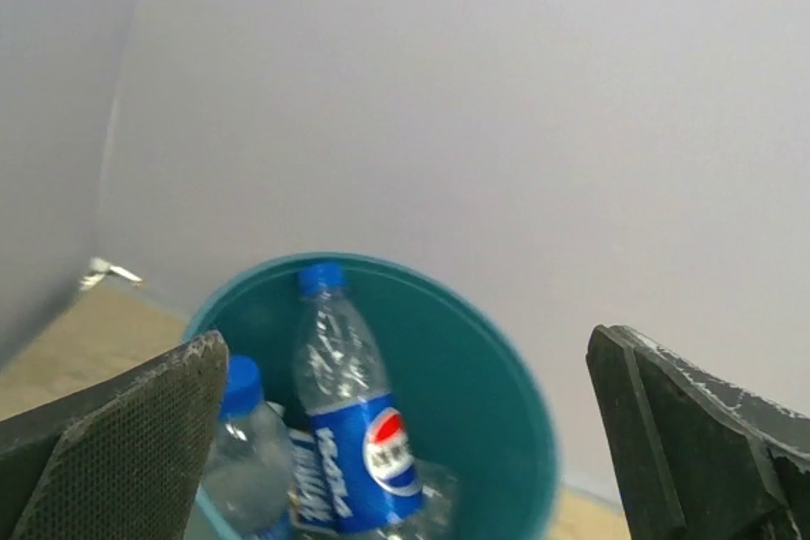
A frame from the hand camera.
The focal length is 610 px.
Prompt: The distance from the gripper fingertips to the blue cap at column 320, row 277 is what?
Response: around 11.1 inches

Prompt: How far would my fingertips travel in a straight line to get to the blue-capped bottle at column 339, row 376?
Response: around 10.0 inches

